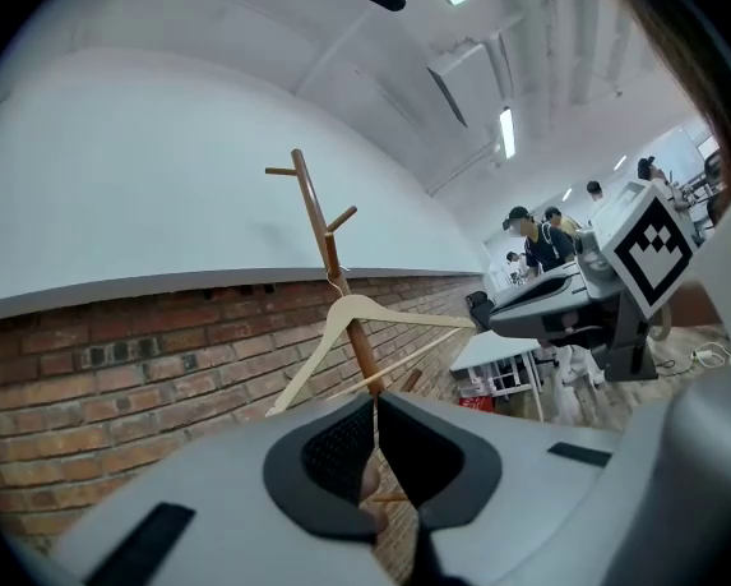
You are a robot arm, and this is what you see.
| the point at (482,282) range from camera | 396.6 centimetres. |
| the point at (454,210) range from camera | 386.1 centimetres. |
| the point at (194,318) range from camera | 41.4 centimetres. |
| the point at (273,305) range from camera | 59.3 centimetres. |
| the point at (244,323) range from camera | 50.5 centimetres. |
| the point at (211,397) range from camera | 36.3 centimetres. |
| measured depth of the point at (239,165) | 53.9 centimetres. |
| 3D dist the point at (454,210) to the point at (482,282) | 174.7 centimetres. |
